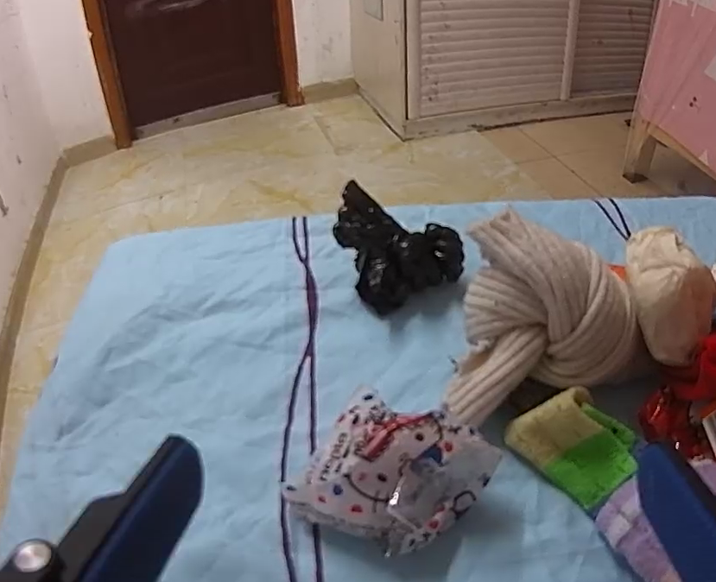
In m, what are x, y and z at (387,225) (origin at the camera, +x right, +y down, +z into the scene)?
(0.015, -0.034, 0.273)

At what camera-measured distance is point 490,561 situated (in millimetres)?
173

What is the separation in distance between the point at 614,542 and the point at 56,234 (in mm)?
2063

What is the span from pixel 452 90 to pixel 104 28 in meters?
1.52

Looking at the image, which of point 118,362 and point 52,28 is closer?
point 118,362

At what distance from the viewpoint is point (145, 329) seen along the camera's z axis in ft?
0.90

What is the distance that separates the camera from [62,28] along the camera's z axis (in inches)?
72.73

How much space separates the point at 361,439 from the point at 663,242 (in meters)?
0.14

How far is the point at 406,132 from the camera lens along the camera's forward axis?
6.736ft

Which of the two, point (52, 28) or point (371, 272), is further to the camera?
point (52, 28)

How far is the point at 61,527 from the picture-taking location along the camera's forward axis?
0.618 ft

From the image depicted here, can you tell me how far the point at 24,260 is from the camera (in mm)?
1570

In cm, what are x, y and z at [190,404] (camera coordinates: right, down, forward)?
(-8.0, 5.3, 23.9)

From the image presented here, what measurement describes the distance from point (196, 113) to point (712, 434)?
253.2 centimetres

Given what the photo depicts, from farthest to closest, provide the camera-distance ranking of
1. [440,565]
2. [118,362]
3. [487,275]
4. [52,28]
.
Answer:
[52,28] > [118,362] > [487,275] > [440,565]

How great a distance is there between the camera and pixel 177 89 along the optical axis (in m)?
2.25

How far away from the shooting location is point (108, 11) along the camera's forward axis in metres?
1.90

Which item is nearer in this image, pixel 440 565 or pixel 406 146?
pixel 440 565

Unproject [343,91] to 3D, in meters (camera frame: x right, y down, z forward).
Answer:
(-0.086, -0.967, 2.473)

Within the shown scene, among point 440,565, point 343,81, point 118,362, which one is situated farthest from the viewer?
point 343,81

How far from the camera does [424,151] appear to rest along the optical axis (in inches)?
78.77

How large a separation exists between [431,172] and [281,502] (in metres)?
1.78

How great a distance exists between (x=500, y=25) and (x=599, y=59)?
0.61 m
